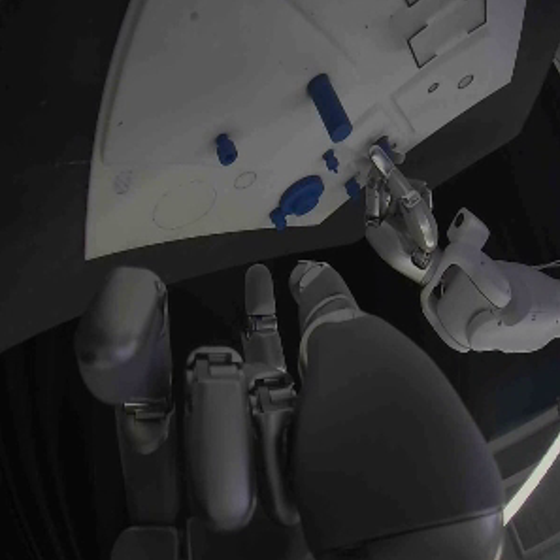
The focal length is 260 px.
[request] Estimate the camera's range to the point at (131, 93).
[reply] 0.116 m
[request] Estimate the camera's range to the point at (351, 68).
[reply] 0.175 m
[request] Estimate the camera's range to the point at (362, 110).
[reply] 0.236 m
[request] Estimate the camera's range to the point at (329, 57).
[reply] 0.157 m
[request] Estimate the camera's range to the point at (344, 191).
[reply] 0.431 m
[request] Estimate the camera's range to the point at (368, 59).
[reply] 0.170 m
